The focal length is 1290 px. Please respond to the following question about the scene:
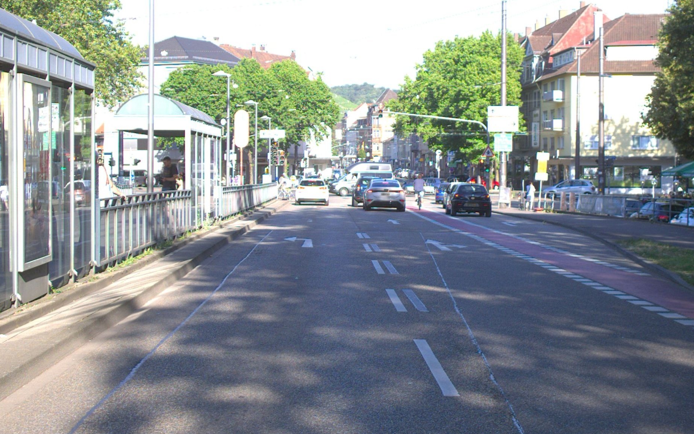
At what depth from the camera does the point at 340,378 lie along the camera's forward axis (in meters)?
9.92

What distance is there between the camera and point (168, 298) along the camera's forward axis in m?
16.0

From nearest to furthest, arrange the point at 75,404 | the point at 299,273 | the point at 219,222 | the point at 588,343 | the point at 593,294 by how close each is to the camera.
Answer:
the point at 75,404 → the point at 588,343 → the point at 593,294 → the point at 299,273 → the point at 219,222

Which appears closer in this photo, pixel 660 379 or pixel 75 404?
pixel 75 404

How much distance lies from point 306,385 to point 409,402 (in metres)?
0.94

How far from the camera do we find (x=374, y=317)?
14.3 metres

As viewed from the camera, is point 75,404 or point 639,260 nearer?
point 75,404

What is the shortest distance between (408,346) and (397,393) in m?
2.57

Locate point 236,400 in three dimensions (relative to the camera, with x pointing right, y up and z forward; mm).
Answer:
(-768, -1262, 8980)

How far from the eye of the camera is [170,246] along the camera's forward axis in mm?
22065

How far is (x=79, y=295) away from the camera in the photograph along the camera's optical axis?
542 inches

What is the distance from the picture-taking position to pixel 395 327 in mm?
13289

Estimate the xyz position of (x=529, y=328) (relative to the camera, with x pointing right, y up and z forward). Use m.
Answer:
(1.89, -1.15, 13.45)

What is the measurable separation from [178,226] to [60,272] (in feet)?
33.1

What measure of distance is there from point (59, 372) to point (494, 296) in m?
7.94

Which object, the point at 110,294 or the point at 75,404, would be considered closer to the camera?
the point at 75,404

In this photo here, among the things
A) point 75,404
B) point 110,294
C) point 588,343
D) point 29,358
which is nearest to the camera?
point 75,404

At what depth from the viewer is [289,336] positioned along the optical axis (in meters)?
12.4

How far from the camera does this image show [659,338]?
1277 cm

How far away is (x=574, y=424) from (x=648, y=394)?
4.74 ft

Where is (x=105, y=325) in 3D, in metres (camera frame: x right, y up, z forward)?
(-2.32, -1.03, 12.42)

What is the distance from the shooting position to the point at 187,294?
16.7m

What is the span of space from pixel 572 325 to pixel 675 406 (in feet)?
16.6
